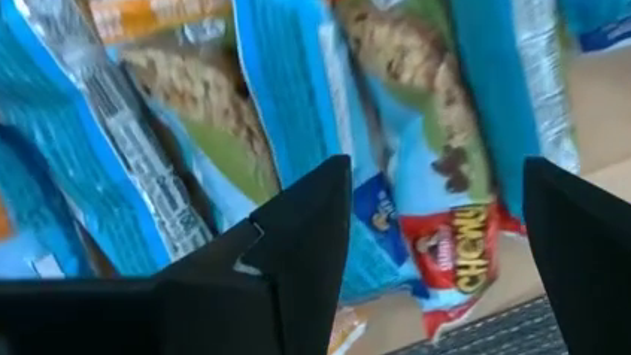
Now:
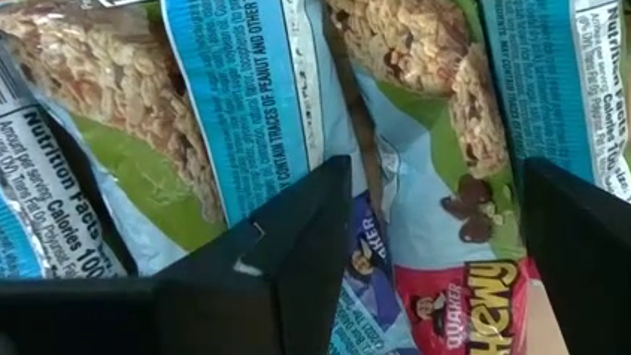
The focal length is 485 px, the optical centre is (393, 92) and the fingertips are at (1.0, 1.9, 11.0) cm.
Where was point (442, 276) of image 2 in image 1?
[435, 219]
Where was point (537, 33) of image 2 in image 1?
[495, 53]
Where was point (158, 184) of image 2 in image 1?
[235, 160]
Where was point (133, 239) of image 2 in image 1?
[219, 198]
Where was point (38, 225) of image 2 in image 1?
[151, 193]
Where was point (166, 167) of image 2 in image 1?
[240, 149]
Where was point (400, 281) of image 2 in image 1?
[405, 226]
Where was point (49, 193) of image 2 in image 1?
[156, 170]
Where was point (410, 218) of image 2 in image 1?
[409, 179]
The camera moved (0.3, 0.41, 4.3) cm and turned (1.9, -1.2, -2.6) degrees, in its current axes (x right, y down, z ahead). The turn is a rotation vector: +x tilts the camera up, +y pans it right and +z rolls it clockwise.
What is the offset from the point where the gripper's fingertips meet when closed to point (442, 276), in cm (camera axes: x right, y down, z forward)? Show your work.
Match in image 1: (435, 219)
Lens distortion: small
Without the rotation = (435, 219) rotated by (-1.9, 1.2, 2.6) degrees = (439, 239)
Disparity in y = 239 − 276 = -37 px
Pixels from centre = 239 − 92 = 147 px
Depth = (focal length × move down − pixels from centre × move ahead) ÷ disparity = (485 × 0.41 − 147 × 4.3) ÷ (-37) = (198.85 − 632.1) ÷ (-37) = -433.25 ÷ (-37) = 11.7 cm
Right of the camera = (x − centre x) × depth ÷ focal length = (442 − 393) × 11.7 ÷ 485 = 1.2 cm
Down from the camera = (y − centre y) × depth ÷ focal length = (276 − 92) × 11.7 ÷ 485 = 4.4 cm
Offset = (right, down, depth) − fingertips = (1.2, 4.4, 11.7) − (1.0, 1.9, 11.0) = (0.2, 2.5, 0.7) cm
Is that point where the fingertips would close? no
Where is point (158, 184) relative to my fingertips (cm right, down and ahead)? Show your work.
Match in image 1: (235, 160)
Lens distortion: small
Without the rotation = (235, 160) rotated by (-1.9, 1.2, 2.6) degrees = (242, 169)
Disparity in x = 242 − 158 = 84 px
Pixels from centre = 242 − 393 = -151 px
Depth = (focal length × move right − pixels from centre × move ahead) ÷ disparity = (485 × 0.3 − (-151) × 4.3) ÷ 84 = (145.5 − (-649.3)) ÷ 84 = 794.8 ÷ 84 = 9.5 cm
Right of the camera = (x − centre x) × depth ÷ focal length = (158 − 393) × 9.5 ÷ 485 = -4.6 cm
Down from the camera = (y − centre y) × depth ÷ focal length = (184 − 92) × 9.5 ÷ 485 = 1.8 cm
Offset = (right, down, depth) − fingertips = (-4.6, 1.8, 9.5) − (1.0, 1.9, 11.0) = (-5.6, -0.1, -1.5) cm
Is that point where the fingertips would close? no
